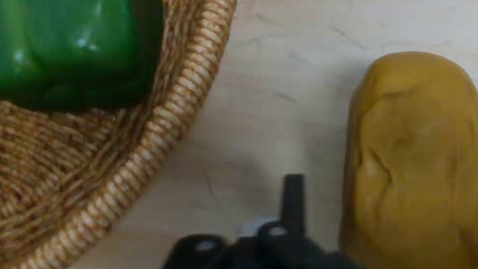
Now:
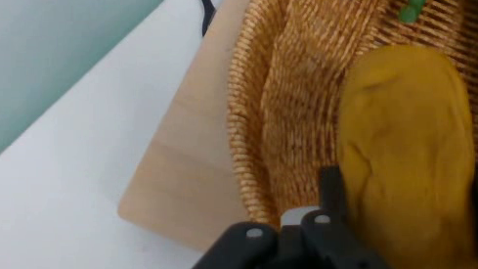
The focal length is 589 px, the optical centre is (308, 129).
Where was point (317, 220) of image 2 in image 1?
on the gripper
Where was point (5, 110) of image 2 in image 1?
out of view
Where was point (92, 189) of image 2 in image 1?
out of view
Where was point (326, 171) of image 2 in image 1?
moved
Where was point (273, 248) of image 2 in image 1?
on the gripper
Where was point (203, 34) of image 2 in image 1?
out of view
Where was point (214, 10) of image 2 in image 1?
out of view
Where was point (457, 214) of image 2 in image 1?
moved
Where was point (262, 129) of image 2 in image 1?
out of view
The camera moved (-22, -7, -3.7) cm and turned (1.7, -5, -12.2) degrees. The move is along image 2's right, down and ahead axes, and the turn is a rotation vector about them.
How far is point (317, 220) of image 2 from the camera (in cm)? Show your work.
Match in image 1: it moves with the camera, so can't triangulate
Estimated depth ≈ 14.5 cm
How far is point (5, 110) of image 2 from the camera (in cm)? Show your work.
Match in image 1: out of view, so can't triangulate
Estimated depth ≈ 38.8 cm
